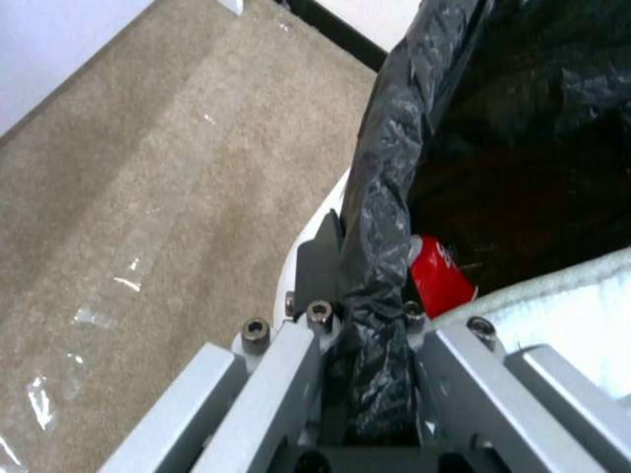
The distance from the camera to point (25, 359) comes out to 14.8 inches.
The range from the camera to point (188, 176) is 21.6 inches.
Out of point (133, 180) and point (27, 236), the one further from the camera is point (133, 180).
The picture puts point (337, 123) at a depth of 28.7 inches.
